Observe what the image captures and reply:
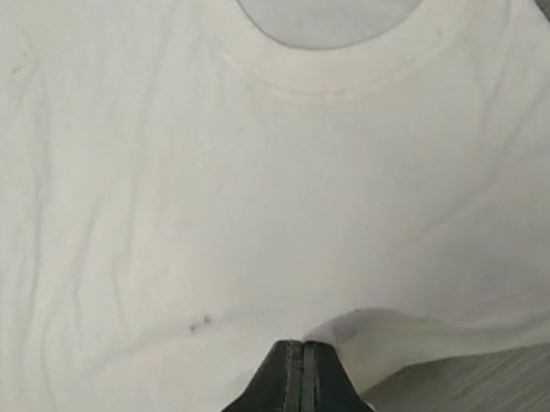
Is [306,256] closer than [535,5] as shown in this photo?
No

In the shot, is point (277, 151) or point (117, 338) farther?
point (117, 338)

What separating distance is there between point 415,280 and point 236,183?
11.8 centimetres

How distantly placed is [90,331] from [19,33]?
0.680 feet

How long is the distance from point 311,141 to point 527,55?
0.117 m

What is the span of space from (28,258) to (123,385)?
11.7 centimetres

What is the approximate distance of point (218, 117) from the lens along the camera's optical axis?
1.288 feet

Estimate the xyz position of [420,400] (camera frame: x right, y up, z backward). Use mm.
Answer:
(78, -104, -344)

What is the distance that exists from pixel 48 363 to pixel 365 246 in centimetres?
26.8

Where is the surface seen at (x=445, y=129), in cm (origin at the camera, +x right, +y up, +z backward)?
(8.4, 3.7, -32.6)

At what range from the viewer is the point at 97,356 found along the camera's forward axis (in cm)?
45.9

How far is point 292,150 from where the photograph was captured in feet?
1.212

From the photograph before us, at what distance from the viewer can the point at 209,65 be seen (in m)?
0.393

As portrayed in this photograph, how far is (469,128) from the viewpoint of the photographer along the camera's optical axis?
32.1 centimetres

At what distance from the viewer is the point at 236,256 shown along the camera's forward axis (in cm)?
39.3

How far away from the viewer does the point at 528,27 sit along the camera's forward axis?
30.3cm

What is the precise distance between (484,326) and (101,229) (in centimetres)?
25.5

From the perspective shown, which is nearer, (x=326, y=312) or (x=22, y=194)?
(x=326, y=312)

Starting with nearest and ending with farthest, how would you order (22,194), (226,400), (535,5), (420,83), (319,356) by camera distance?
(319,356)
(535,5)
(420,83)
(226,400)
(22,194)

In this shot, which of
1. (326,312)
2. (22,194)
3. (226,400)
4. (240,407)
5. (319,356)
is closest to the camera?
(240,407)

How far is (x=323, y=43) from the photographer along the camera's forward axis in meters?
0.356

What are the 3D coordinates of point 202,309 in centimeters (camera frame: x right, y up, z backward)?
(-4.4, -6.4, -40.8)

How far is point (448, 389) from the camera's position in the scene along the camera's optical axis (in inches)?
13.21
